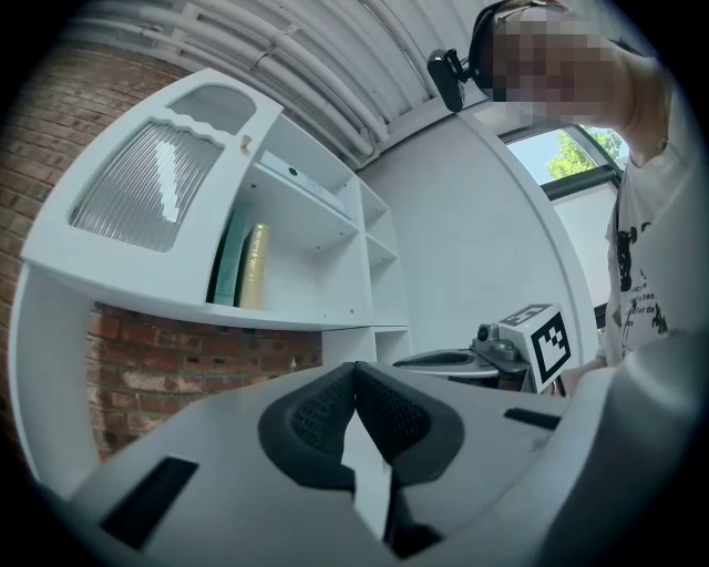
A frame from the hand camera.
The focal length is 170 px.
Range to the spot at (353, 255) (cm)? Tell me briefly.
Somewhere near 57.2 cm.
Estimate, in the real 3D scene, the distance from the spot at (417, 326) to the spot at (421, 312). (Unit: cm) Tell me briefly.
Just about 7.3 cm.
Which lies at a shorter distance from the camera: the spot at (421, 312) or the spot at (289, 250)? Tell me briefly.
Closer: the spot at (289, 250)
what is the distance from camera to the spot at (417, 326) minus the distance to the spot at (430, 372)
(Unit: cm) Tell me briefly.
Approximately 67.4 cm.
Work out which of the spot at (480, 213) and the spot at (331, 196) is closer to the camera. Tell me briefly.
The spot at (331, 196), it seems.
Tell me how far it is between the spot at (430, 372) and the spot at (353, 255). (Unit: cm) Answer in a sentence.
That's roughly 47.0 cm.
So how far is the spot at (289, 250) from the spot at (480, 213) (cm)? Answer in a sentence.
They're about 95.7 cm apart.
